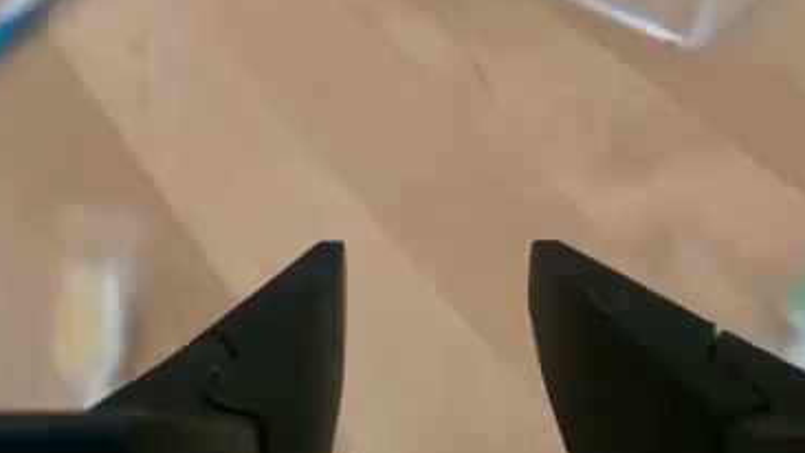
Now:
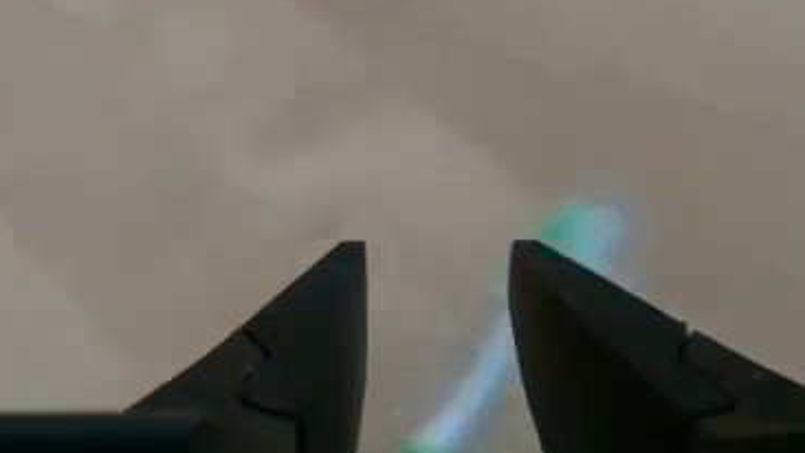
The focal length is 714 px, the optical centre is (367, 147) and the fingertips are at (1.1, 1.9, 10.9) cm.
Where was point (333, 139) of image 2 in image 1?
[654, 170]
